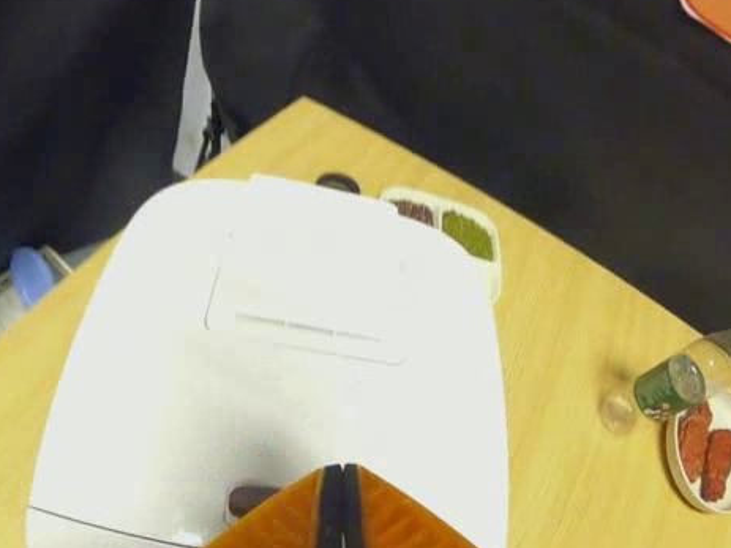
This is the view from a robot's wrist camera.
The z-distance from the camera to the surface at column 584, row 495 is 43.1 centimetres.
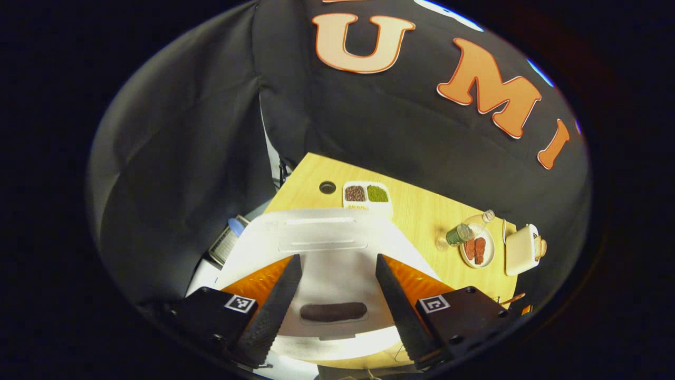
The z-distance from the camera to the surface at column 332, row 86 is 48.3 centimetres.
